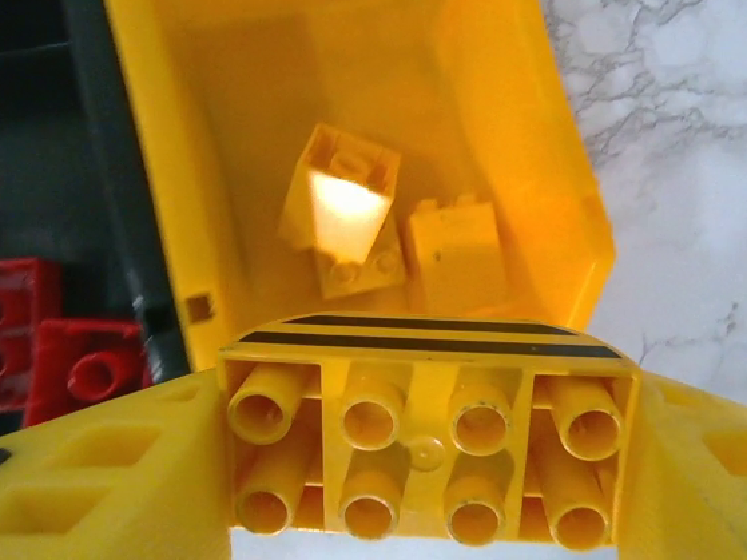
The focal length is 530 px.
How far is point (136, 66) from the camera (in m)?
0.132
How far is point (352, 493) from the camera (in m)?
0.080
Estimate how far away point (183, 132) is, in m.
0.136
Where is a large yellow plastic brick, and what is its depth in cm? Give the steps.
Location: (452, 242)
Edges: (409, 263), (500, 248)
Apparent span = √((500 − 409)² + (263 − 248)²) = 92 px
Actual span ≈ 3.4 cm
Depth = focal length × actual span ÷ apparent span = 530 × 3.4 ÷ 92 = 19.6 cm
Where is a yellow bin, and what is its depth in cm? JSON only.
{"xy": [389, 31], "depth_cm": 22.7}
